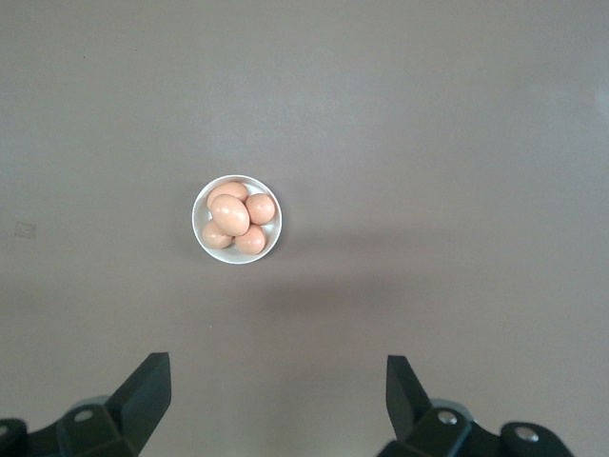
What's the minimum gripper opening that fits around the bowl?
4.8 inches
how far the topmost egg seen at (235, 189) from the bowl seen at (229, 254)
3.5 inches
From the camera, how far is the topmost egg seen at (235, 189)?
19.5 inches
